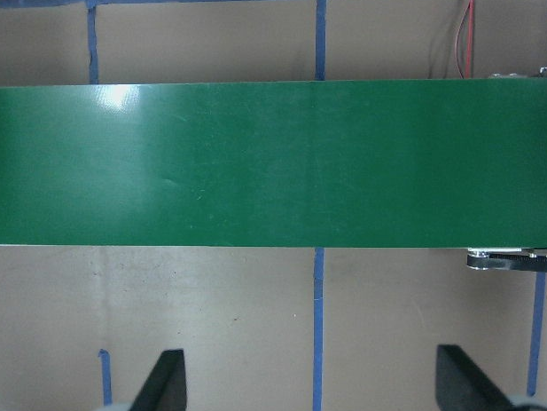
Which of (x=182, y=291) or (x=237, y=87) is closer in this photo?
(x=237, y=87)

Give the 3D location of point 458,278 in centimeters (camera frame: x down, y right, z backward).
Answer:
(7.9, 20.2, -44.6)

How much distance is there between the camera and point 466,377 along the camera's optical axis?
120 mm

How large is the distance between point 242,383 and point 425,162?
1.041ft

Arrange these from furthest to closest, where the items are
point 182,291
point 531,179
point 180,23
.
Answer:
1. point 182,291
2. point 180,23
3. point 531,179

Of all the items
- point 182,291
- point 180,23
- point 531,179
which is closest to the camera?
point 531,179

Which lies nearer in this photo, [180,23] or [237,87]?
[237,87]

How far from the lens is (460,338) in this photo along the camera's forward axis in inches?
17.87

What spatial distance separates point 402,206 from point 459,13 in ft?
0.70

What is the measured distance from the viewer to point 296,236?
1.237 ft

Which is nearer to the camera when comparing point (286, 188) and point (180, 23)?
point (286, 188)

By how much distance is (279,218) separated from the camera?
1.237 ft

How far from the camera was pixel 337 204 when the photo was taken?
1.220ft

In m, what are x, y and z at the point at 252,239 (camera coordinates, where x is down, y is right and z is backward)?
(0.031, -0.020, -0.381)

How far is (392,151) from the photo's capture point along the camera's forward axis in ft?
1.19

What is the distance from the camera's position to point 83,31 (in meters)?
0.44

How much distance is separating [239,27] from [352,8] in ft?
0.38

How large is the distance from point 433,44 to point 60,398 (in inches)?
22.74

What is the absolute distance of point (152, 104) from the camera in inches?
14.73

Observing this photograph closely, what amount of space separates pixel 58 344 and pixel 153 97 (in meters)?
0.32

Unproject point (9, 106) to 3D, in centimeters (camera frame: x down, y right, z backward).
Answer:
(-9.1, -24.4, -38.2)

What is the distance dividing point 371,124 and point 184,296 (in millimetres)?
276

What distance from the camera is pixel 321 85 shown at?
0.36 meters
